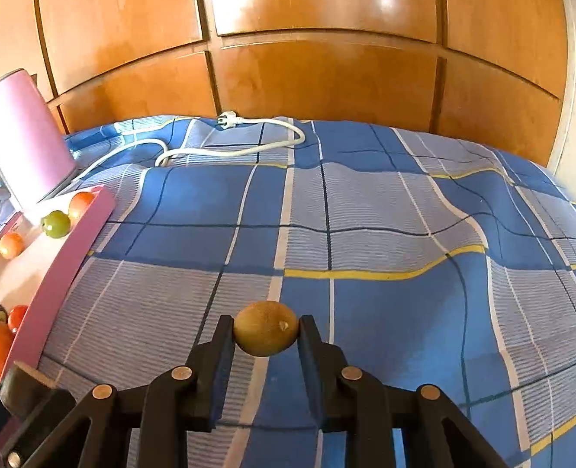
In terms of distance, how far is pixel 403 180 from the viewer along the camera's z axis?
27.9 centimetres

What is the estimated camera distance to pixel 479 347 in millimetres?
128

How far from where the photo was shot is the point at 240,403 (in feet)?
0.377

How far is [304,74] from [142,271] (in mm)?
376

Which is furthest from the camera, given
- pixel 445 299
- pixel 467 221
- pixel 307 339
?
pixel 467 221

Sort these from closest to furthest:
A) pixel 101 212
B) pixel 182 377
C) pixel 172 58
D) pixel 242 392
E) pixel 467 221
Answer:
pixel 182 377 → pixel 242 392 → pixel 467 221 → pixel 101 212 → pixel 172 58

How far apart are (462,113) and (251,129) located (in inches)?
15.37

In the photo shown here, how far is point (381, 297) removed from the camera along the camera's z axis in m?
0.167

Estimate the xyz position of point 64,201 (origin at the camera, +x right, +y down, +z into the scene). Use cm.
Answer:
(-26.4, -4.5, 23.3)

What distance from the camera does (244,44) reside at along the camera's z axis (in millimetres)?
346

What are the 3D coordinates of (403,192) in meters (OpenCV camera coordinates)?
(0.122, -0.045, 0.261)

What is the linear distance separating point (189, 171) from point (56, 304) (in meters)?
0.201

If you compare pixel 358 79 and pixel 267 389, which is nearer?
pixel 267 389

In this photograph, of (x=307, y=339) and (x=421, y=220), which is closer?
(x=307, y=339)

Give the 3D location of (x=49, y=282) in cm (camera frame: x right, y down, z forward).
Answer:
(-18.2, 3.4, 14.0)

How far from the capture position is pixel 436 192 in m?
0.262

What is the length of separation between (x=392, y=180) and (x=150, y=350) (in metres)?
0.280

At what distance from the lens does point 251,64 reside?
1.210ft

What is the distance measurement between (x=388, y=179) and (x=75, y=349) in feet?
1.086

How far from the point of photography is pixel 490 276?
0.534 ft

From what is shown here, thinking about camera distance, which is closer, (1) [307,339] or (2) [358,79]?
(1) [307,339]

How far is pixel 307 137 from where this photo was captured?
0.351 m

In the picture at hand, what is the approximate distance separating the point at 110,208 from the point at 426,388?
310mm
